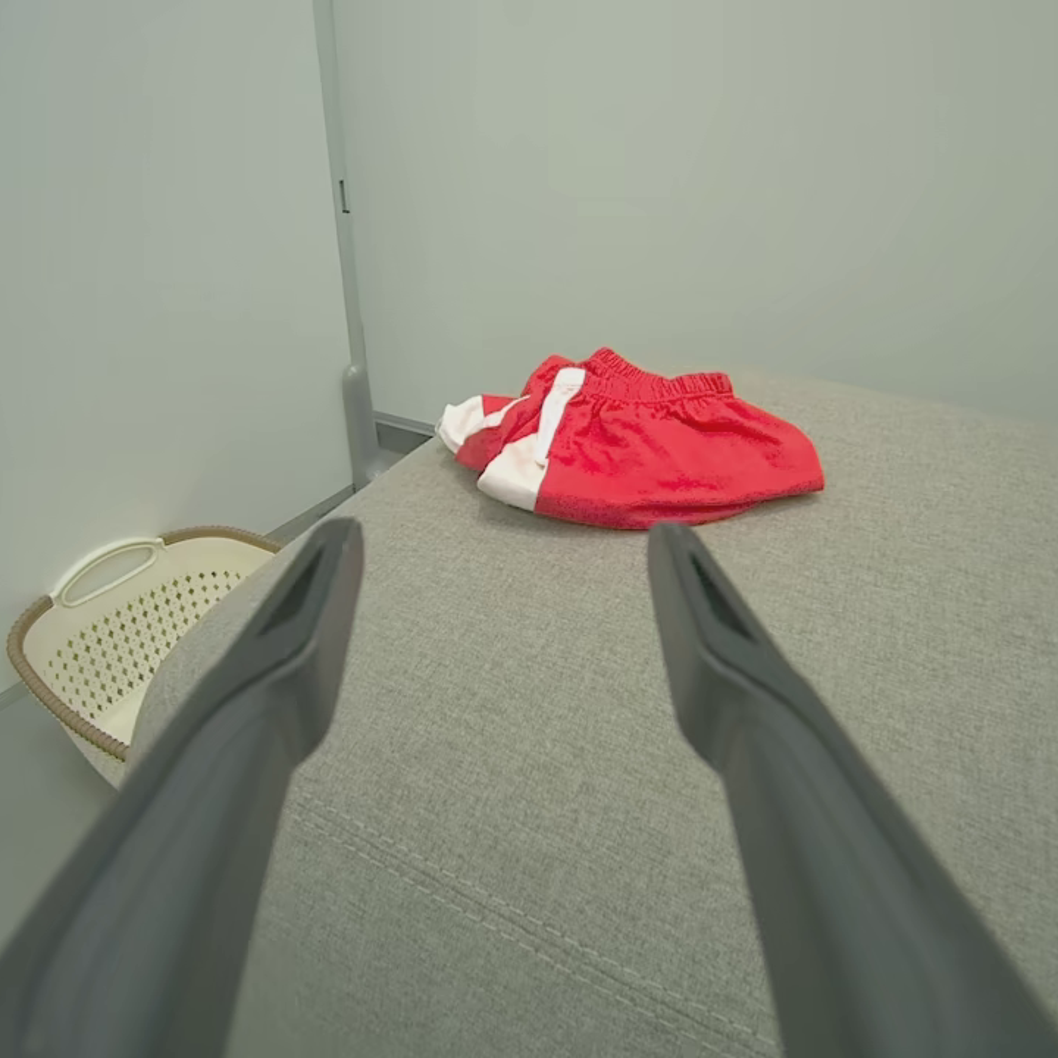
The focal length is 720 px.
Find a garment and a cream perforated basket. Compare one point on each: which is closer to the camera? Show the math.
Garment: pixel (623, 450), depth ≈ 40.1 cm
Cream perforated basket: pixel (94, 637), depth ≈ 73.0 cm
Depths: 40.1 < 73.0
Closer: garment
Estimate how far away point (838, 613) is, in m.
0.312
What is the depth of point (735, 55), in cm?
74.2
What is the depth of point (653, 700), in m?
0.284
